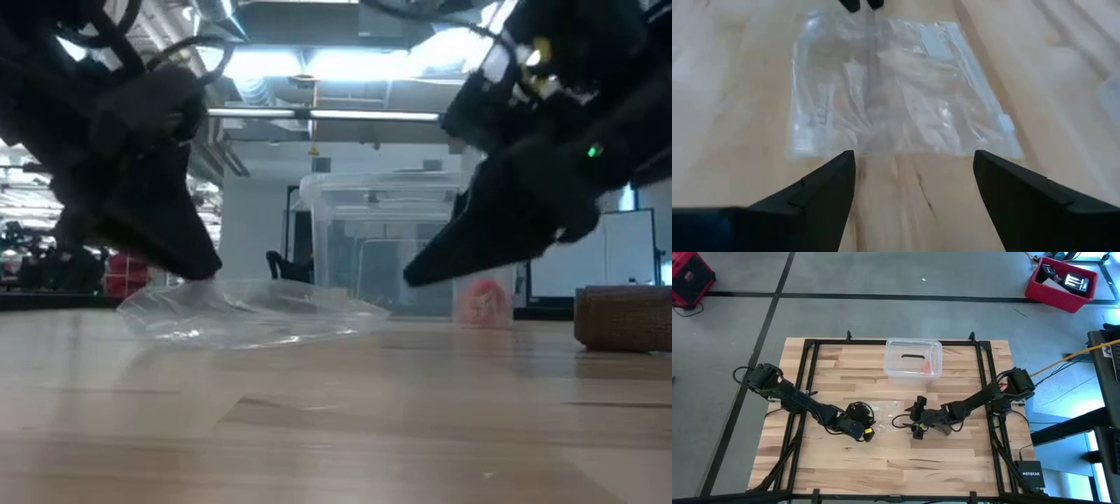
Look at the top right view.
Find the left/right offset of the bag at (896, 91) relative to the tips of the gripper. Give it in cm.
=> 1.0 cm left
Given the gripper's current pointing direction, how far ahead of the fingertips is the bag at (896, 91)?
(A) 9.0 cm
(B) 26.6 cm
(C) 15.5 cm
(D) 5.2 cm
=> (A)
